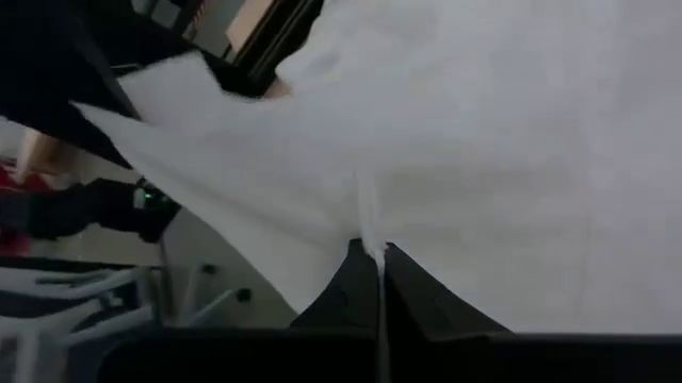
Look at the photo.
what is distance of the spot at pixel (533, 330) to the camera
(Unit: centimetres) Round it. 18 centimetres.
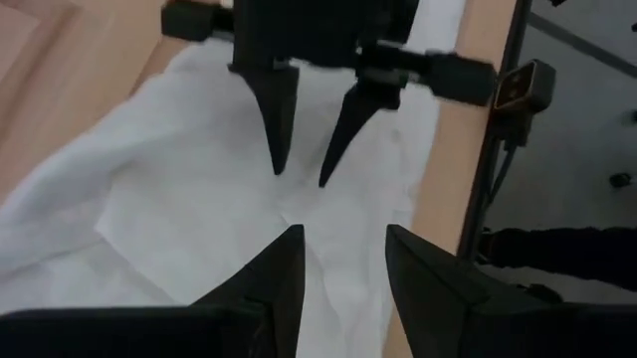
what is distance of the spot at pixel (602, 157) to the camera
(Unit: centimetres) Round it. 138 centimetres.
